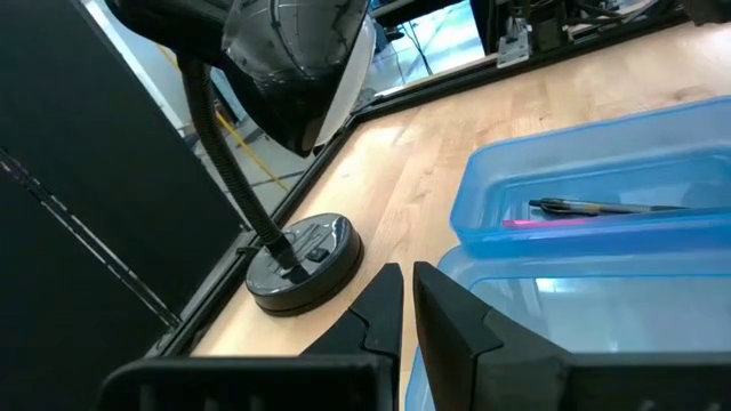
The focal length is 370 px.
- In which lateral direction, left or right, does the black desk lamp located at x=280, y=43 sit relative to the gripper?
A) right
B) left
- B
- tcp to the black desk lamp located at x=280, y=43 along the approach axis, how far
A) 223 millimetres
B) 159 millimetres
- B
